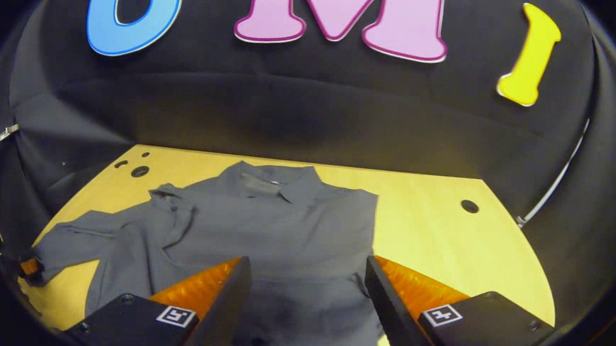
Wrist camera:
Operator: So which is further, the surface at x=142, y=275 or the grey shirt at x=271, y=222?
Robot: The grey shirt at x=271, y=222.
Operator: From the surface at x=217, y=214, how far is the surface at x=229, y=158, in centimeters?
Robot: 21.5 cm.
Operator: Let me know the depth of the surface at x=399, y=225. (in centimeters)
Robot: 41.5 cm.
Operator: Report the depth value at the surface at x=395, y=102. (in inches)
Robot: 15.7 in.
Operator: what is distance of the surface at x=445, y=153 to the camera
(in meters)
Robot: 0.501 m.
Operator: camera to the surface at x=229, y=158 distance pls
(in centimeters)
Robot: 56.4 cm.
